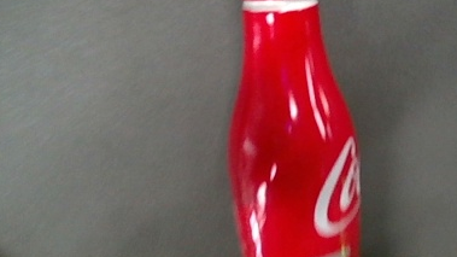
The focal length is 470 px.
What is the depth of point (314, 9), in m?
0.153
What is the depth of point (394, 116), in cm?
19.9
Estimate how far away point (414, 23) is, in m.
0.186
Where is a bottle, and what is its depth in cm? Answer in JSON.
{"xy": [293, 136], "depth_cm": 15.0}
